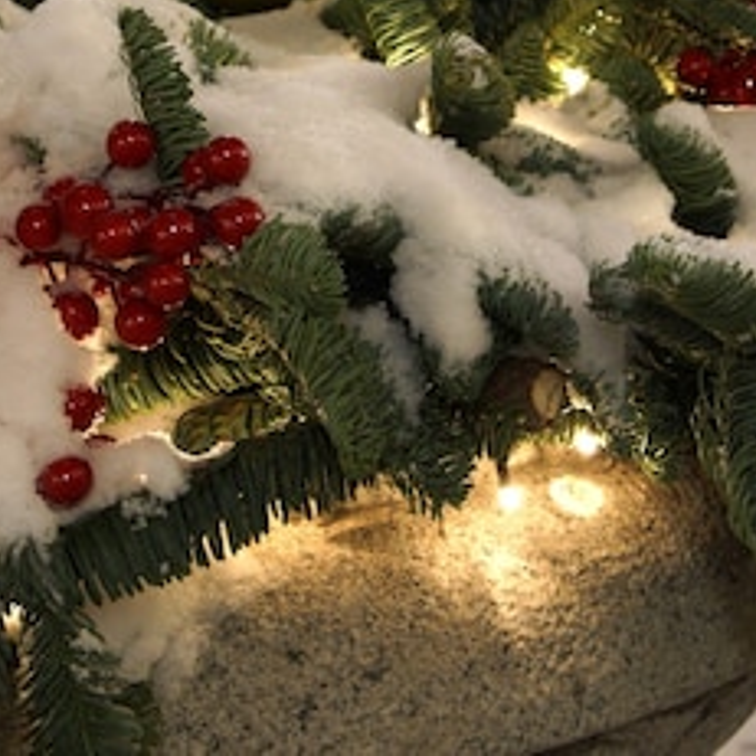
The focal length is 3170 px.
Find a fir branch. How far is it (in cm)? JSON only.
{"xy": [207, 515], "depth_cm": 132.9}
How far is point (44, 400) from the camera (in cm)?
133.8
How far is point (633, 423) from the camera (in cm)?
135.6
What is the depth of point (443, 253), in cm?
137.0
